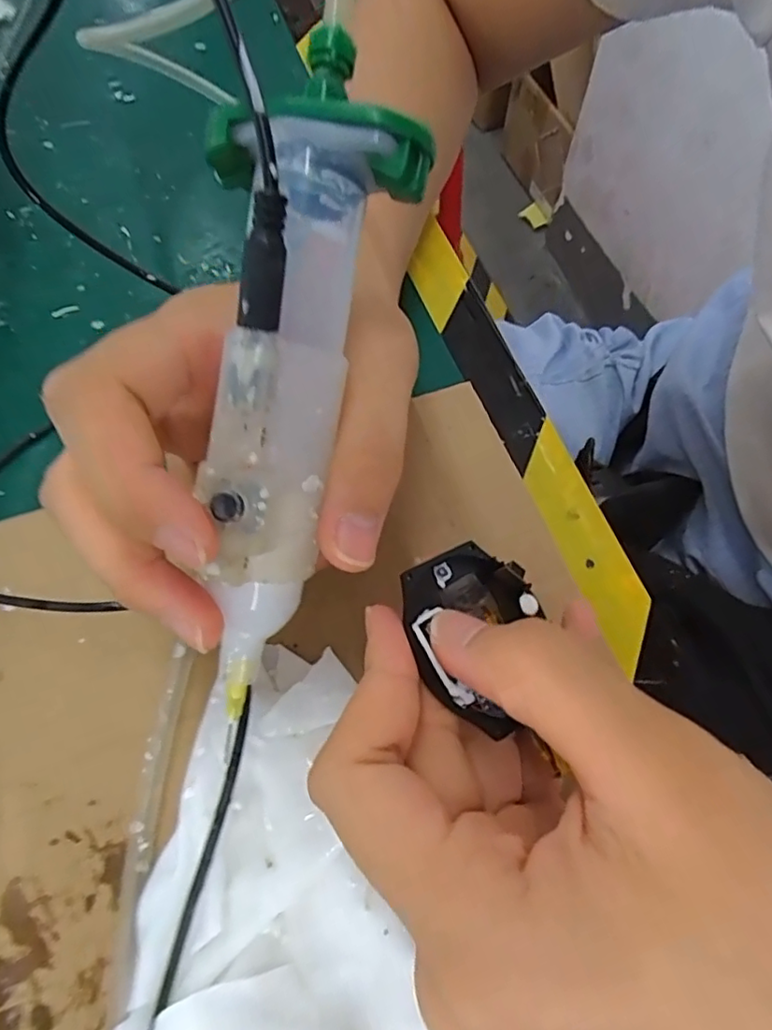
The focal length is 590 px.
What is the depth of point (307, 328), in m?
0.115
